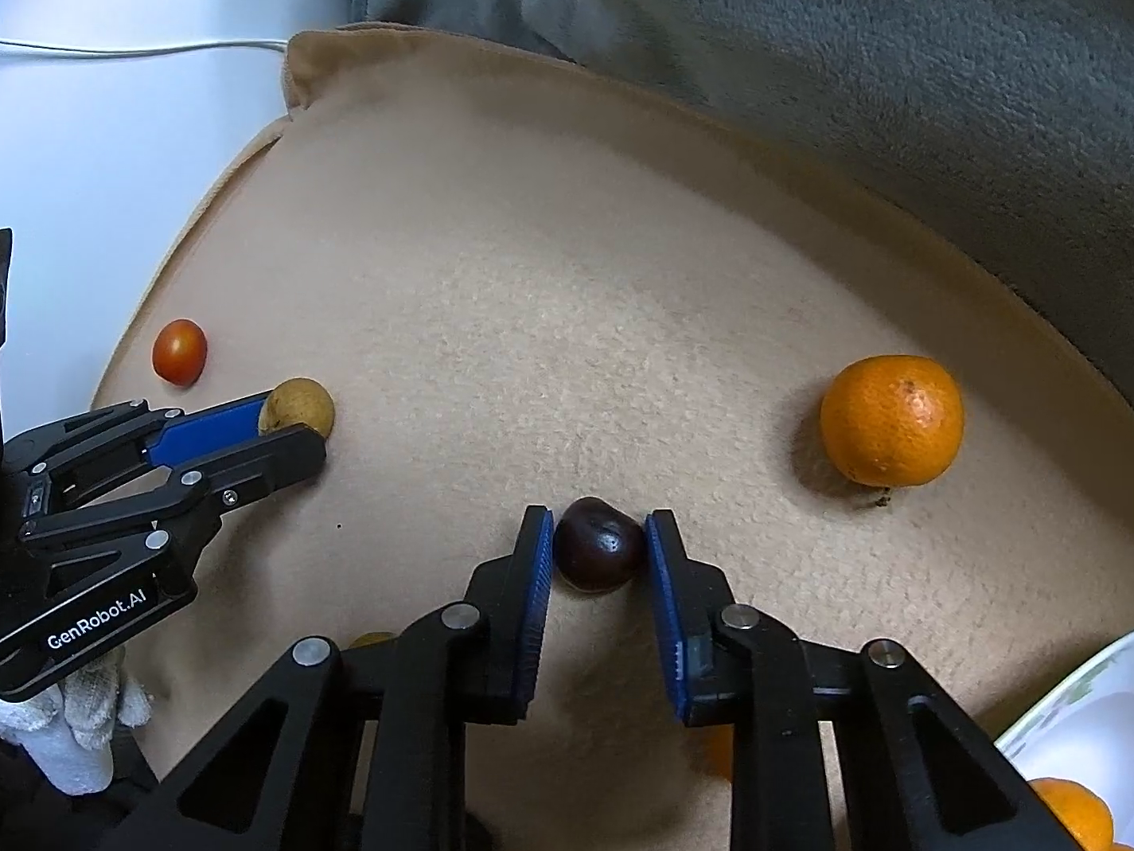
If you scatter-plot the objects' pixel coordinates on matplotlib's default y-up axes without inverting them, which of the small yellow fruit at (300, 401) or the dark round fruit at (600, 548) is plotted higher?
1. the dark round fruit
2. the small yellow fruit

1. the dark round fruit

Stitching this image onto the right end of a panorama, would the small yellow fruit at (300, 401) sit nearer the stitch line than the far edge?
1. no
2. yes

2. yes

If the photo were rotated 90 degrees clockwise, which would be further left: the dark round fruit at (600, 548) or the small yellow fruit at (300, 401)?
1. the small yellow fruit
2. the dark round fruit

2. the dark round fruit

